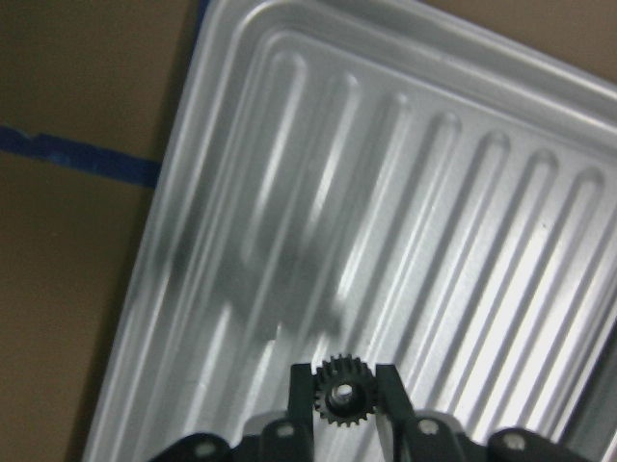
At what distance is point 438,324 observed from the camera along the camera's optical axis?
0.178 metres

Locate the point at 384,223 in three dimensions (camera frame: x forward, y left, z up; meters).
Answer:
(0.169, -0.028, 0.003)

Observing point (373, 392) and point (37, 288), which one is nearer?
point (373, 392)

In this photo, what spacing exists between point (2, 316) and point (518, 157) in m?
0.203

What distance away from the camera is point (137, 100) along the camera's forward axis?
0.157 meters

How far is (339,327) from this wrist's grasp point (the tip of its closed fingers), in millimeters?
25

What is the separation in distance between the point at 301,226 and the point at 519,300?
92mm

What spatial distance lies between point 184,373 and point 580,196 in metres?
0.168

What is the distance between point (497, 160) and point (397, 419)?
3.99 inches

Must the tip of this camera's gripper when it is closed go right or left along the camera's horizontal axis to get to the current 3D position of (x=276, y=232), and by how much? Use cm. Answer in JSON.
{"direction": "left", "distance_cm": 2.5}

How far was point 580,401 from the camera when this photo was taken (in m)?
0.189

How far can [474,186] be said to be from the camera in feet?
0.551

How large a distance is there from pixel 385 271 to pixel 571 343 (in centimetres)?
8.5

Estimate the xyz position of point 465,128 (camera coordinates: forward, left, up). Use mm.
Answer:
(164, -57, 38)

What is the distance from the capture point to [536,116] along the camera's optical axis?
6.48 inches

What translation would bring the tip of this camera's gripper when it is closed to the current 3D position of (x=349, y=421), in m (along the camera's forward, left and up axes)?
(-0.015, -0.001, -0.004)

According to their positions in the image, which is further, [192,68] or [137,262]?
[137,262]

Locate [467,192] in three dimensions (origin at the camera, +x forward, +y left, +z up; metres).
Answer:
(0.168, -0.059, 0.015)

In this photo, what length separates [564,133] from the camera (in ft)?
0.546

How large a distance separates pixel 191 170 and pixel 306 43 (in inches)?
2.34

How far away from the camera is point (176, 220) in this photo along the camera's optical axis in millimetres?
160

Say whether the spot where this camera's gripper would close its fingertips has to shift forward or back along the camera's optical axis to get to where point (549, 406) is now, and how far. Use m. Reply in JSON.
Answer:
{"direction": "forward", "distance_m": 0.028}

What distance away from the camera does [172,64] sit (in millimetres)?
155

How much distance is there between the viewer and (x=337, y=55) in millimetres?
156

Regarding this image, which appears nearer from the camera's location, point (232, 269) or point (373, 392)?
point (373, 392)
